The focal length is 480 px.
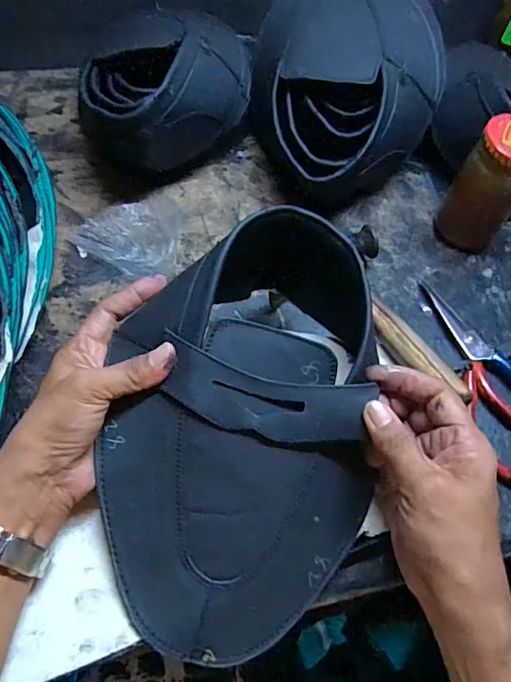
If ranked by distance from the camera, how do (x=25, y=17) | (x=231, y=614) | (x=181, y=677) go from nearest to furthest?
(x=231, y=614), (x=181, y=677), (x=25, y=17)

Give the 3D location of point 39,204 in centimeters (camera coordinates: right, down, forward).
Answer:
(-17.3, -10.9, 38.0)

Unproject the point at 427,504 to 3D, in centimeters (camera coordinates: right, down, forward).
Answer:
(8.8, 8.4, 25.2)

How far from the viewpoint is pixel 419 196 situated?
0.52 meters

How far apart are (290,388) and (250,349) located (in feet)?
0.11

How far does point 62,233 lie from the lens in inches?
17.76

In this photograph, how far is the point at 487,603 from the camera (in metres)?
0.25

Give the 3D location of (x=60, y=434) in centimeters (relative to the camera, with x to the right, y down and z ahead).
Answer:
(-10.8, 5.2, 26.8)

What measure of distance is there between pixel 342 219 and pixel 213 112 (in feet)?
0.54

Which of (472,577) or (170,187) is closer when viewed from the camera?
(472,577)

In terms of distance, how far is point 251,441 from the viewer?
0.974ft

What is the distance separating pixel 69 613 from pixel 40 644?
0.02 meters

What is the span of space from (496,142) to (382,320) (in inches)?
6.86

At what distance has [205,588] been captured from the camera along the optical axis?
0.949ft

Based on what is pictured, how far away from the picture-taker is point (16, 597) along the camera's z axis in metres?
0.27

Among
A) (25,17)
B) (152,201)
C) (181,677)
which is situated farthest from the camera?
(25,17)

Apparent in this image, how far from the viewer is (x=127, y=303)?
13.08 inches

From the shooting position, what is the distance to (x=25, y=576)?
0.880 ft

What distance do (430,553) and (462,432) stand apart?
66 millimetres

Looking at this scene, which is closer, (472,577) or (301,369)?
(472,577)

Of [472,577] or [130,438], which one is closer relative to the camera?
[472,577]

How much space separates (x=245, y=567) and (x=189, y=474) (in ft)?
0.21

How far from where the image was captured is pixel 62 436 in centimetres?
26.9
